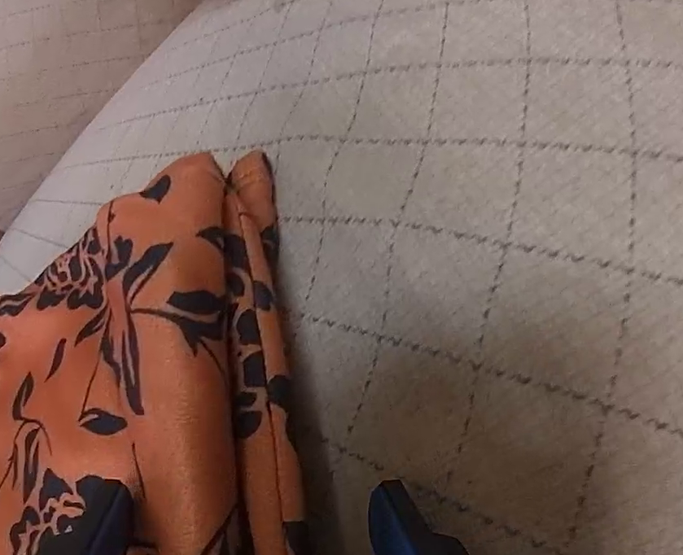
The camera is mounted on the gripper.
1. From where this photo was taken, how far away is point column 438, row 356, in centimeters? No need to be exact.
13 centimeters.
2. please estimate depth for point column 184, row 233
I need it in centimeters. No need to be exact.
14 centimeters.
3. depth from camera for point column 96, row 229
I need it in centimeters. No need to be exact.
17 centimeters.
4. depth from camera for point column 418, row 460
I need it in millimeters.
122 millimeters.
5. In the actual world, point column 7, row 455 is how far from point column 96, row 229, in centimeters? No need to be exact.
11 centimeters.
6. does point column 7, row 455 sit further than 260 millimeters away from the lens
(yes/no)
No.
